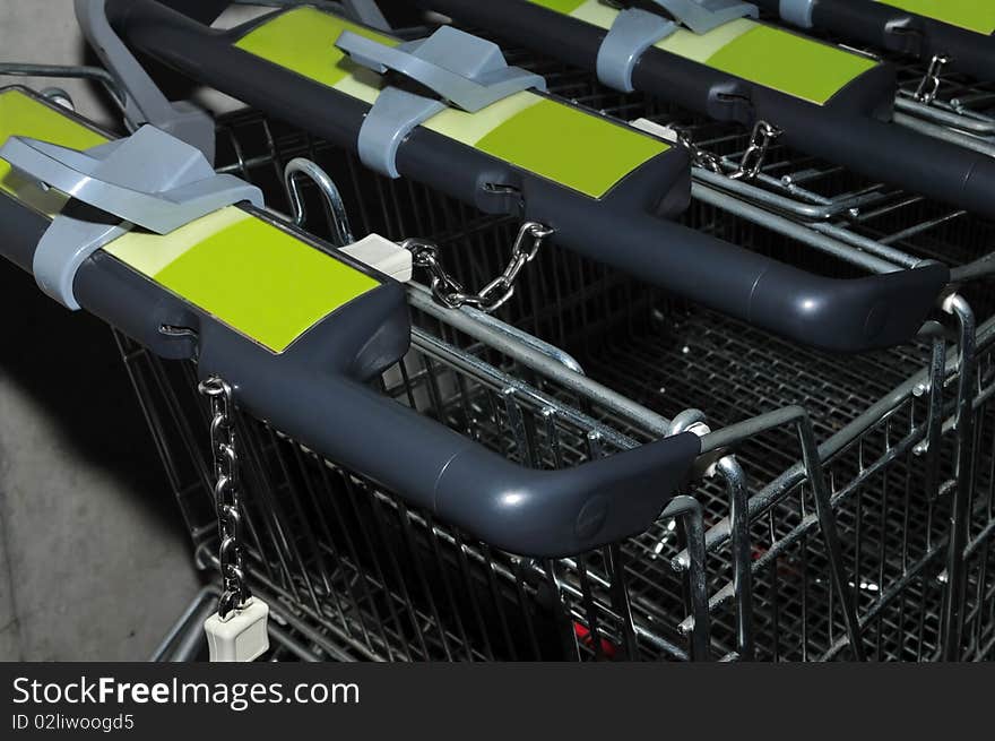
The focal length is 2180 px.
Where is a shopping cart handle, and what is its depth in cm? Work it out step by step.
Location: (442, 453)
Opposite edges: (198, 361), (649, 524)
Apparent size = sqrt((649 - 198)^2 + (524 - 361)^2) = 480 px
Physical size ≈ 23.4 cm
Depth = focal length * physical size / apparent size = 2180 * 23.4 / 480 = 106.3 cm
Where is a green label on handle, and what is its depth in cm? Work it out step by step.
Location: (484, 130)
Opposite edges: (250, 32), (637, 167)
Apparent size = sqrt((637 - 250)^2 + (167 - 32)^2) = 410 px
Physical size ≈ 24.5 cm
Depth = focal length * physical size / apparent size = 2180 * 24.5 / 410 = 130.3 cm
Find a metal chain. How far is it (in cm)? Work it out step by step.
Location: (226, 496)
Opposite edges: (215, 376), (231, 613)
Apparent size = sqrt((231 - 215)^2 + (613 - 376)^2) = 238 px
Physical size ≈ 12.4 cm
Depth = focal length * physical size / apparent size = 2180 * 12.4 / 238 = 113.6 cm
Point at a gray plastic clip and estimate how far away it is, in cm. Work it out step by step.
Location: (435, 71)
Opposite edges: (363, 121), (503, 58)
Apparent size = sqrt((503 - 363)^2 + (121 - 58)^2) = 154 px
Physical size ≈ 9.3 cm
Depth = focal length * physical size / apparent size = 2180 * 9.3 / 154 = 131.6 cm
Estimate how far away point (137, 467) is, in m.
1.620
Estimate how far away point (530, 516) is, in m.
1.023
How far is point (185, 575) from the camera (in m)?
1.719
